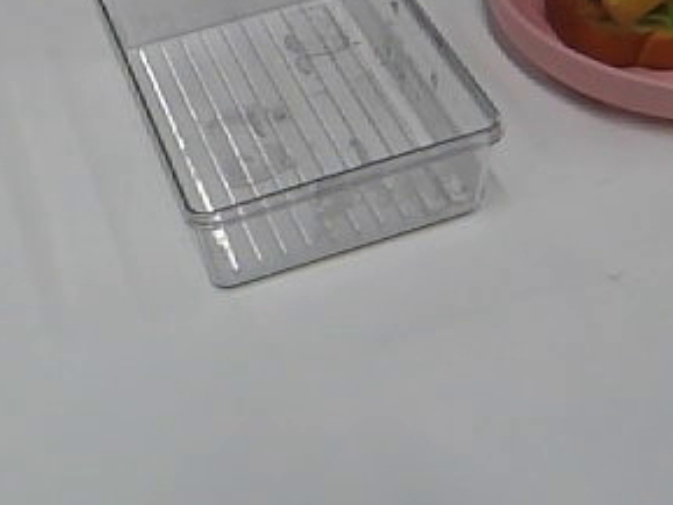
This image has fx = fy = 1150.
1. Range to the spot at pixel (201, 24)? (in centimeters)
59.2 cm from the camera.
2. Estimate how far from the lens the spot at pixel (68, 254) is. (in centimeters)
The camera is 48.8 cm from the spot at pixel (68, 254).
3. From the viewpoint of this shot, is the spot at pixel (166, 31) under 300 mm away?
No.
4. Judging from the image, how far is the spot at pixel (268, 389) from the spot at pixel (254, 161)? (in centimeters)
My estimate is 12.8 cm.
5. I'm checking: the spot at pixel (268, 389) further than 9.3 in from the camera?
Yes.
